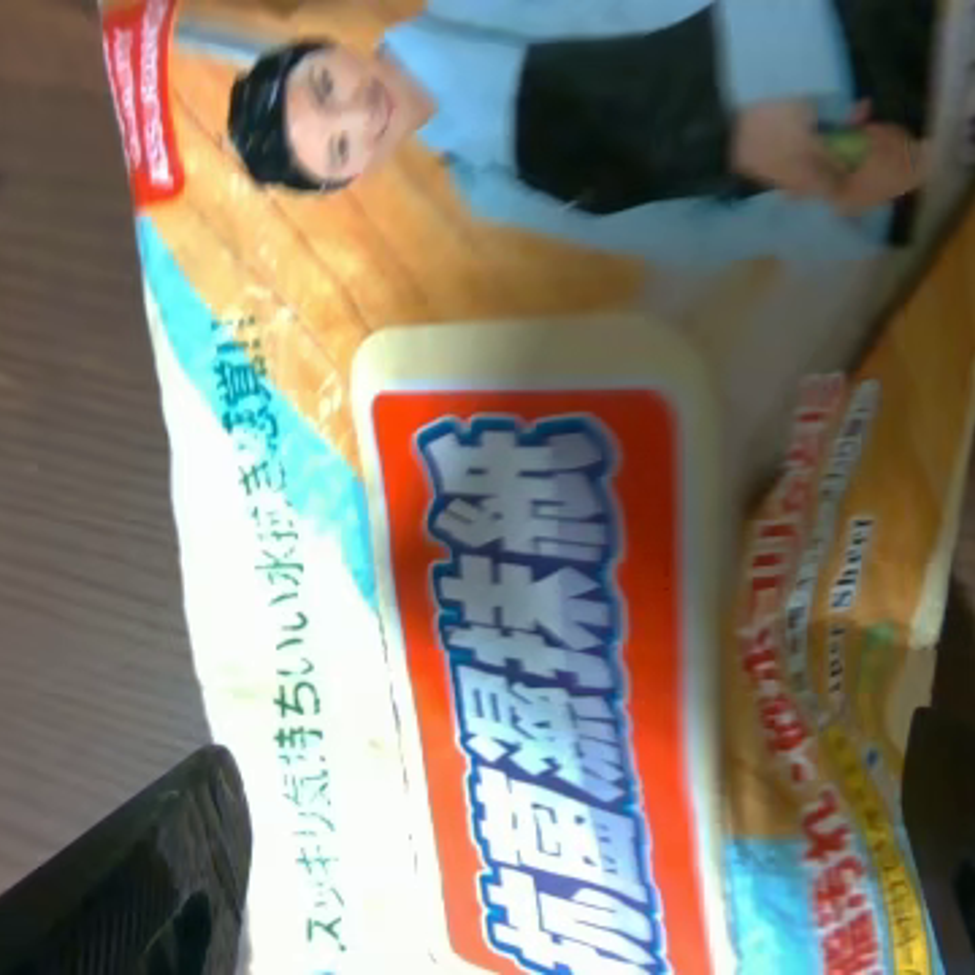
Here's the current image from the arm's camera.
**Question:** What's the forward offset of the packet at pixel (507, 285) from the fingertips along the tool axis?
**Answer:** It's 0.9in.

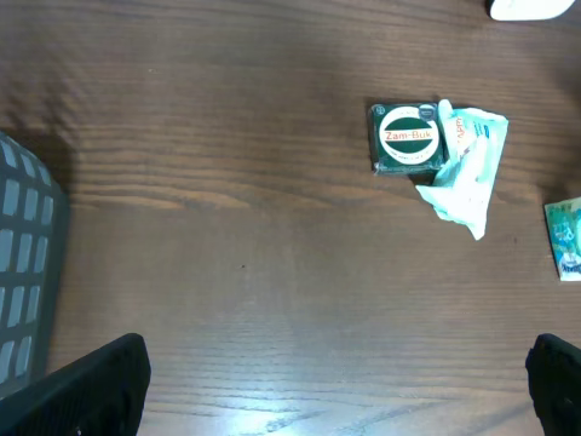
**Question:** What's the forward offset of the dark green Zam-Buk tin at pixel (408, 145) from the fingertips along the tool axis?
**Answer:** It's 11.1in.

